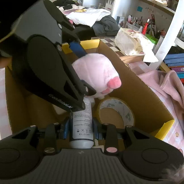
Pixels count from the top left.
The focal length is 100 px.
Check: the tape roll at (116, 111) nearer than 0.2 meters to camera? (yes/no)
no
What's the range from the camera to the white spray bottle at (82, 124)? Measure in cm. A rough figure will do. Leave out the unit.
11
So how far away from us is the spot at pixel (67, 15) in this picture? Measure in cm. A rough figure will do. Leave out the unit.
50
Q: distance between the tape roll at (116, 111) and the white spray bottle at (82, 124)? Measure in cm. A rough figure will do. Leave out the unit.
16
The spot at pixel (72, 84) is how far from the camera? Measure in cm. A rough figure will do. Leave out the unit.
10
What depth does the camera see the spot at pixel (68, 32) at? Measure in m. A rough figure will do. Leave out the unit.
0.12
